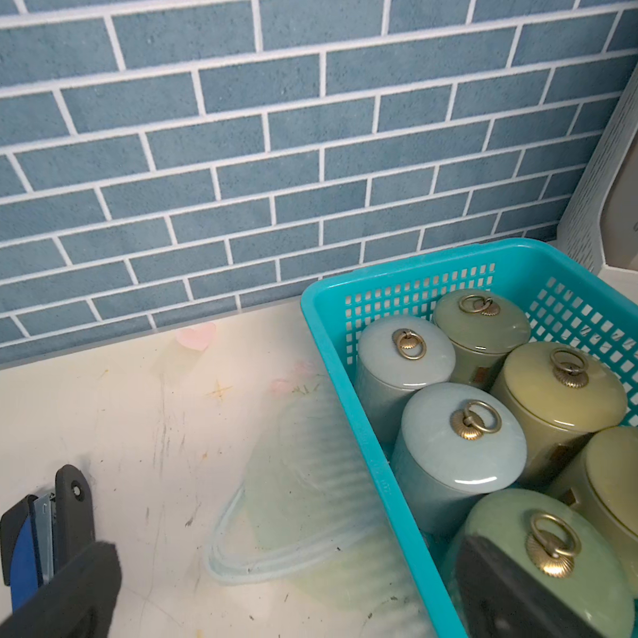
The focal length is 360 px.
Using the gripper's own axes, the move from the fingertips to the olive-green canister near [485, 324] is 17.1 centimetres to the right, 3.9 centimetres down and 21.9 centimetres forward.
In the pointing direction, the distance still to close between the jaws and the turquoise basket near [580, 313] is 22.9 centimetres.
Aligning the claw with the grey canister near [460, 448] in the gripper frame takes 11.2 centimetres to the right and 7.4 centimetres down.
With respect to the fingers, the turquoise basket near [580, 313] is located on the right.
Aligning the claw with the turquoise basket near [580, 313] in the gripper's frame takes 25.9 centimetres to the right and 3.3 centimetres down.
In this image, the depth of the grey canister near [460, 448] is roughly 23.2 centimetres.
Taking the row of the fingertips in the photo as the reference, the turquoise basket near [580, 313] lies above it.
